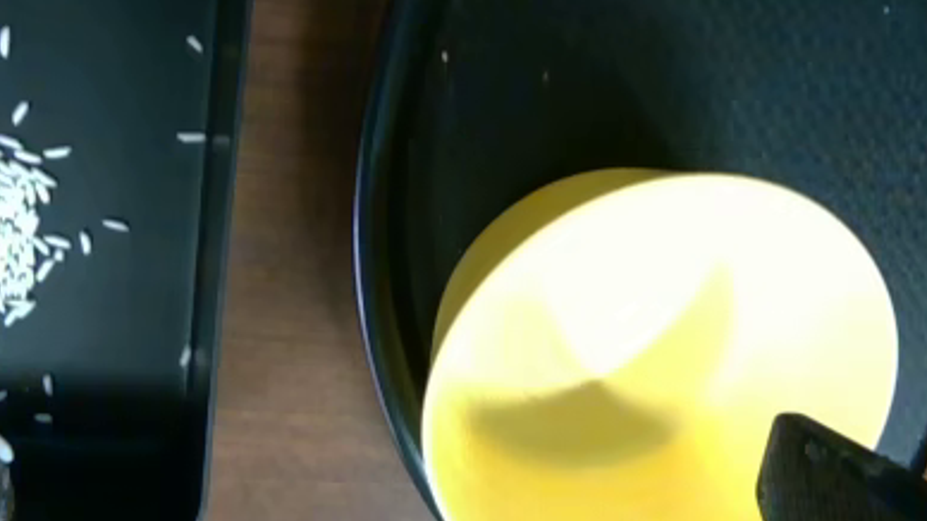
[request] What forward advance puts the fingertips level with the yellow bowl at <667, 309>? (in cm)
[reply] roughly 11.8 centimeters
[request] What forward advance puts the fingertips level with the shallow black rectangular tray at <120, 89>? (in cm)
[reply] roughly 11.6 centimeters
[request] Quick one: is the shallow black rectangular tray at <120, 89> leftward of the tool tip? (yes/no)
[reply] yes
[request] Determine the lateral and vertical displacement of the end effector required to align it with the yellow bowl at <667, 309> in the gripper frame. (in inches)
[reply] right by 3.2 inches / down by 2.3 inches
